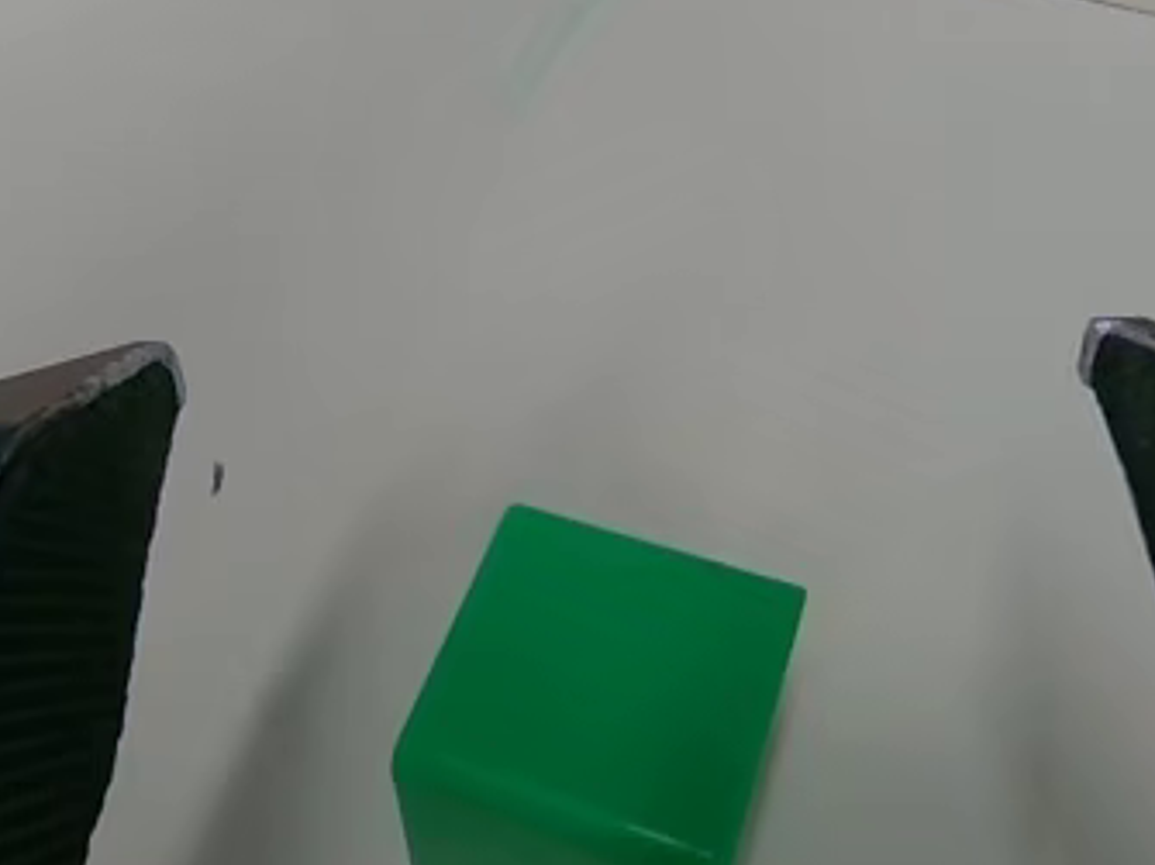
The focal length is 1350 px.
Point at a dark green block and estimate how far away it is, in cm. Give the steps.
Position in the image: (601, 739)
Endpoints: (420, 695), (761, 796)
Span in pixels = √((761 - 420)² + (796 - 695)²) = 356 px
True span ≈ 2.9 cm
Depth = focal length × true span / span in pixels = 1350 × 2.9 / 356 = 11.0 cm
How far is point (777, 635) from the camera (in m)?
0.114
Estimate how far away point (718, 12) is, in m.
0.233
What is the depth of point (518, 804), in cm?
10.8
